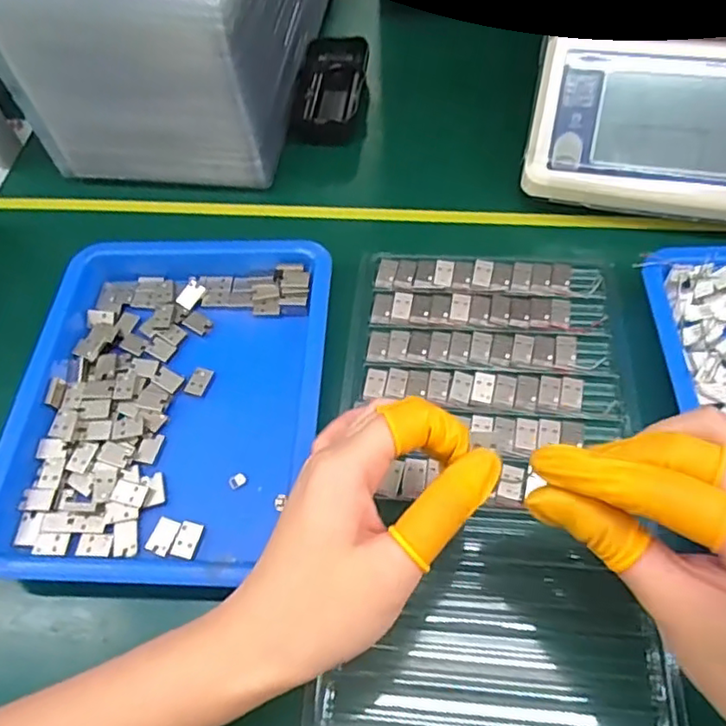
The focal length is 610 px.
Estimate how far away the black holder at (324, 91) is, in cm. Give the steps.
Endpoints: (329, 37), (329, 146)
Physical size ≈ 8.7 cm
Size in the image = 146 - 37 = 109 px
Distance from the camera = focal length * physical size / size in the image = 610 * 8.7 / 109 = 48.7 cm
